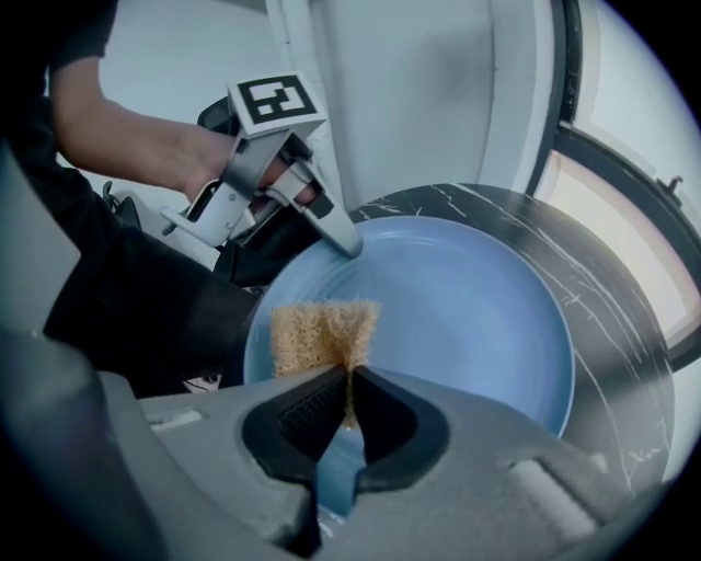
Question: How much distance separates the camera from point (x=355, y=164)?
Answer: 0.79 m.

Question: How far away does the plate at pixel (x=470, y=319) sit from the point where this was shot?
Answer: 0.12 m.

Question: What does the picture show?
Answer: A gripper holds a tan scrubber over a blue plate on a dark marbled round table, while a person's hand works another gripper at the plate's edge.

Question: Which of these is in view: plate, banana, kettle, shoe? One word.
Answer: Plate

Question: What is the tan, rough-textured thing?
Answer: A fibrous scrubbing sponge

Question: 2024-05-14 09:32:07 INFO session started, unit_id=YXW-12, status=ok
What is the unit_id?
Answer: YXW-12

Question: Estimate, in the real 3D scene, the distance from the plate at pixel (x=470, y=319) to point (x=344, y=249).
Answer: 0.13 m.

